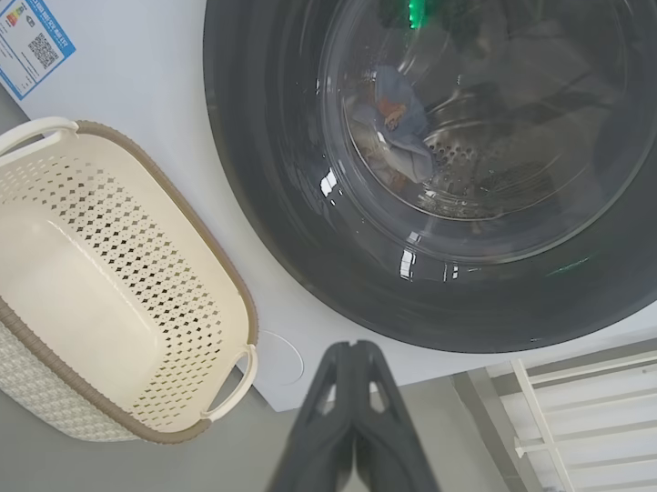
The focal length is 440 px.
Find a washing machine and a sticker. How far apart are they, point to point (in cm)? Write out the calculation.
Washing machine: at (594, 165), depth ~ 40.7 cm
Sticker: at (24, 45), depth ~ 42.1 cm
Gap in the image plane ~ 56.3 cm
Depth gap = 42.1 - 40.7 = 1.4 cm
Distance = sqrt(gap in the image plane**2 + depth gap**2) = sqrt(56.3**2 + 1.4**2) = 56.3 cm
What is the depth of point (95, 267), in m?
0.51
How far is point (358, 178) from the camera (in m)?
0.47
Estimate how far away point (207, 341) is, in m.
0.52
